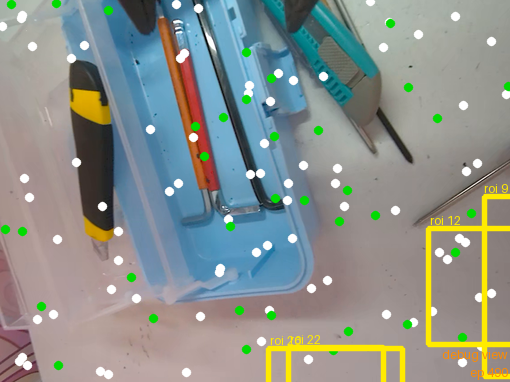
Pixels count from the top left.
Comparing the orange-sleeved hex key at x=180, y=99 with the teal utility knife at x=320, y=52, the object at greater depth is the orange-sleeved hex key.
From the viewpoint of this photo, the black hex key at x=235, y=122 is 27.0 centimetres away.
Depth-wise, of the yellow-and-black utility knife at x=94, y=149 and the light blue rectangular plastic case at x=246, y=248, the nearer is the yellow-and-black utility knife.
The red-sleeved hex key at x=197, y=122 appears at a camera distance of 28.8 centimetres.
